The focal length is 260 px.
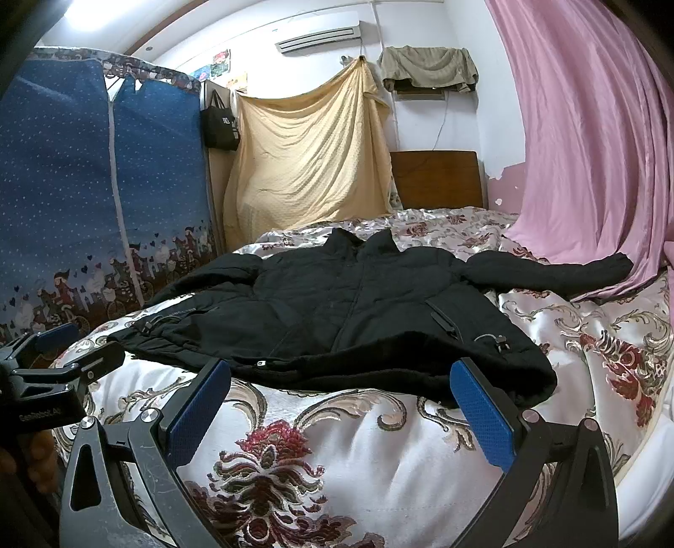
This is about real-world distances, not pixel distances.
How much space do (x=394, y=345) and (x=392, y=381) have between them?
28mm

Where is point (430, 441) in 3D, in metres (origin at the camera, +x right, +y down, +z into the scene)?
(0.055, 0.093, 0.128)

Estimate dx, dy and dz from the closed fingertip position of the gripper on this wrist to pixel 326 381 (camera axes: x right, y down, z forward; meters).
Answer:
(-0.010, 0.036, 0.058)

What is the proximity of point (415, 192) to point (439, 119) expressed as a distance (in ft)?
2.272

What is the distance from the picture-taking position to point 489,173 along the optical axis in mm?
1647

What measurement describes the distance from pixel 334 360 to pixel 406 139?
6.928 feet

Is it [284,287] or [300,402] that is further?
[284,287]

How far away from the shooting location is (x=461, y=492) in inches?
3.63

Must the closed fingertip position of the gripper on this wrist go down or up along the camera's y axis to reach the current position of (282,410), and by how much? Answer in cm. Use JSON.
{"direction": "down", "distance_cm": 4.8}

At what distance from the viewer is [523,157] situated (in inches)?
42.69

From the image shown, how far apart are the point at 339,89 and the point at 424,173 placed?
96.8cm

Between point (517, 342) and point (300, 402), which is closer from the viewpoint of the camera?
point (300, 402)

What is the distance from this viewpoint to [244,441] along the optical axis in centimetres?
13.4

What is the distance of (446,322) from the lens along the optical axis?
294 millimetres

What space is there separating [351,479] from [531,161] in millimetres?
1200

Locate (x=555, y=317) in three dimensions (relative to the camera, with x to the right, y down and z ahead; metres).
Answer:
(0.301, 0.044, 0.264)

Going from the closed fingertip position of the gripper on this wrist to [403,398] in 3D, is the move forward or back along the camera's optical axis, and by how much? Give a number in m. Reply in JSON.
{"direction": "forward", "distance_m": 0.042}

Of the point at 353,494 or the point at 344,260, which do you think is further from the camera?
the point at 344,260

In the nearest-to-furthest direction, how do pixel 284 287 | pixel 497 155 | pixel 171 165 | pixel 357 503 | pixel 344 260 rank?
1. pixel 357 503
2. pixel 284 287
3. pixel 344 260
4. pixel 171 165
5. pixel 497 155

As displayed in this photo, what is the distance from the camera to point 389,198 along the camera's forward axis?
6.115 feet

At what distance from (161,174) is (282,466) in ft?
4.517

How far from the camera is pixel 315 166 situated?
1.637m

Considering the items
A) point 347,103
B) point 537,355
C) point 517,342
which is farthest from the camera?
point 347,103

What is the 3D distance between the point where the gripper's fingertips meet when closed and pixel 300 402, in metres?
0.066

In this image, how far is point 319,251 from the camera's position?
0.773 meters

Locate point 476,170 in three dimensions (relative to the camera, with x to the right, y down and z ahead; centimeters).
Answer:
(109.8, -91.0, 171.2)

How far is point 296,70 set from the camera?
5.642ft
